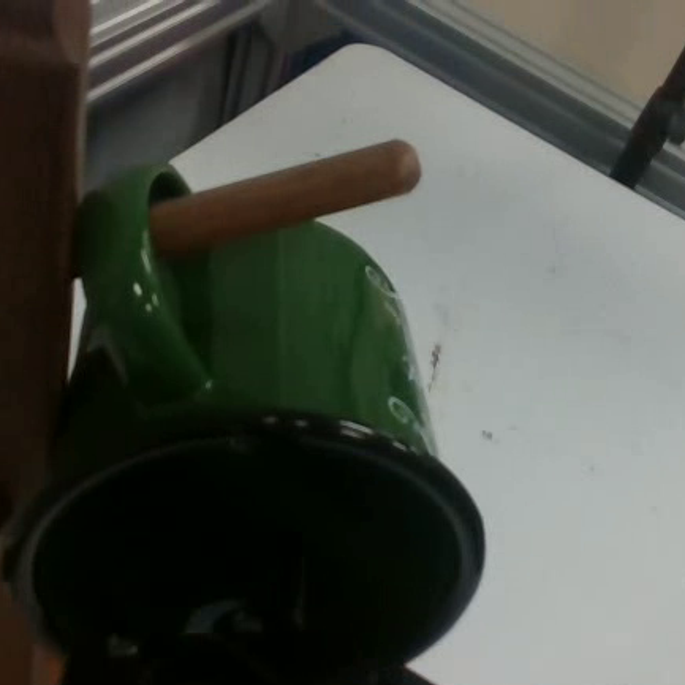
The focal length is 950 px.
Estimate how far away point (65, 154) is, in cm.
14.7
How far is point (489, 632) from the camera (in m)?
0.467
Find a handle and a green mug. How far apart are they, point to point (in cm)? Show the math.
Handle: at (133, 307), depth ~ 15.9 cm
Green mug: at (249, 473), depth ~ 17.7 cm
Difference in the image plane ~ 3.4 cm
Depth difference = 17.7 - 15.9 = 1.8 cm
Total distance = sqrt(difference in the image plane**2 + depth difference**2) = sqrt(3.4**2 + 1.8**2) = 3.8 cm
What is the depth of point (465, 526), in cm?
18.1
